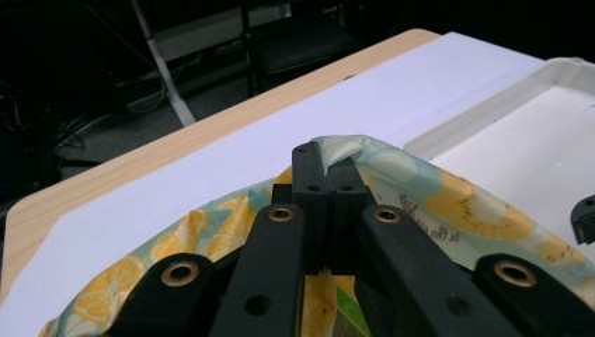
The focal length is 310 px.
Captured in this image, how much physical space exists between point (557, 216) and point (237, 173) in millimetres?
339

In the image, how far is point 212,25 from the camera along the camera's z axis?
1.619 meters

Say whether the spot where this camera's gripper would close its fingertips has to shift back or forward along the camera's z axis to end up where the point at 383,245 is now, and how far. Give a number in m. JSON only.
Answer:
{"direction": "back", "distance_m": 0.047}

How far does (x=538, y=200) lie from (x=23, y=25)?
1.842m

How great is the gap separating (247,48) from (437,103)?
93.1cm

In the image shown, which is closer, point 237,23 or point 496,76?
point 496,76

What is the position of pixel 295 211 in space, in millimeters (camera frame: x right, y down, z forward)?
(-1, 11, 77)

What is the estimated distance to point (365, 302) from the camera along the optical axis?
0.249ft

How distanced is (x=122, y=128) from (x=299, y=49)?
112.1 cm

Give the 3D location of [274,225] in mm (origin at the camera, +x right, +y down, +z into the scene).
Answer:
(-5, 13, 71)

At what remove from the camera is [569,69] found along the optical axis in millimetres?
413

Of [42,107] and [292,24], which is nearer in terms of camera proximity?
[292,24]

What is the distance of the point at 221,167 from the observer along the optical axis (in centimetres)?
39.0

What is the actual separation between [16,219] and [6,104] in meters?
1.506

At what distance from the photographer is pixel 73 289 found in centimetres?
29.2

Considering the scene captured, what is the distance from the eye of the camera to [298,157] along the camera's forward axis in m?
0.103

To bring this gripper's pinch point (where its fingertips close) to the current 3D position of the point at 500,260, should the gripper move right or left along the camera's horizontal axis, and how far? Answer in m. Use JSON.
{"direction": "right", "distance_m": 0.031}

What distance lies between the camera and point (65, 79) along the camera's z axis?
58.01 inches

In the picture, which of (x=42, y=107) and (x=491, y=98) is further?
(x=42, y=107)

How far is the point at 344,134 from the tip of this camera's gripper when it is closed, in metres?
0.310

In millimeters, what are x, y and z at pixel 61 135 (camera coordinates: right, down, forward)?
(-1245, -174, 1589)

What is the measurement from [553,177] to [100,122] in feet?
6.476

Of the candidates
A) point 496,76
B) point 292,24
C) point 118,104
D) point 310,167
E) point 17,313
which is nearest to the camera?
point 310,167

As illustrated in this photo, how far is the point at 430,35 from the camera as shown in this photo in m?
0.629

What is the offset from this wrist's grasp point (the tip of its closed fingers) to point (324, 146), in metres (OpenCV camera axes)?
(0.000, -0.010, 0.001)

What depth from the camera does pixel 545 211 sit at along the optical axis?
0.295m

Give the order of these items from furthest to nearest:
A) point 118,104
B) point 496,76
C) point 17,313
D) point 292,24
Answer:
1. point 118,104
2. point 292,24
3. point 496,76
4. point 17,313
